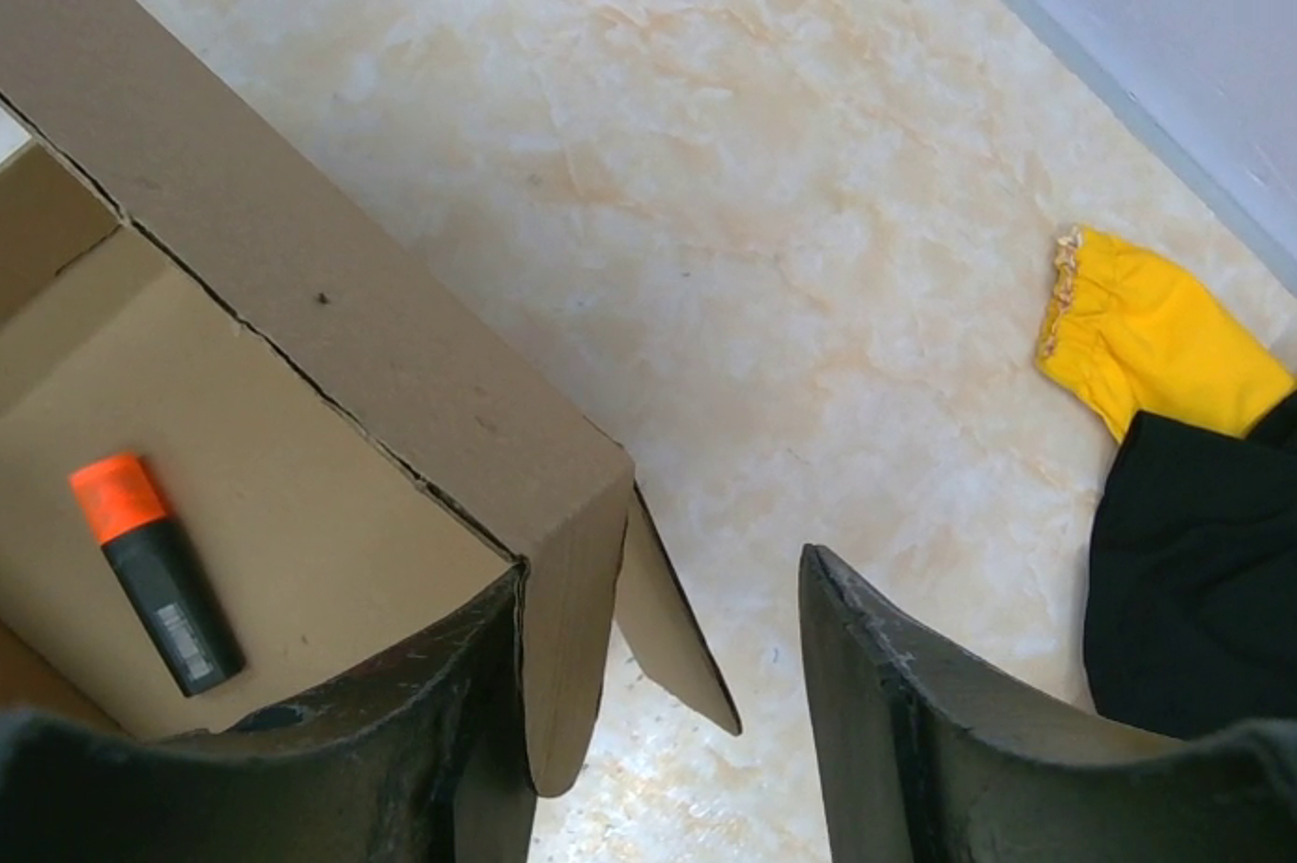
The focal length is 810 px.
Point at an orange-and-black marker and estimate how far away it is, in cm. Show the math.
Position in the image: (150, 551)
Edges: (99, 461), (221, 682)
Size in the image = √((221 - 99)² + (682 - 461)²) = 252 px
Real size ≈ 10.5 cm
Depth = focal length · real size / size in the image = 810 · 10.5 / 252 = 33.8 cm
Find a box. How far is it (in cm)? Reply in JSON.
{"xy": [171, 309], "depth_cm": 36.1}
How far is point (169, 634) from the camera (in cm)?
33.0
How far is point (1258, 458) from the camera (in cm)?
39.4
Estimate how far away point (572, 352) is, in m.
0.385
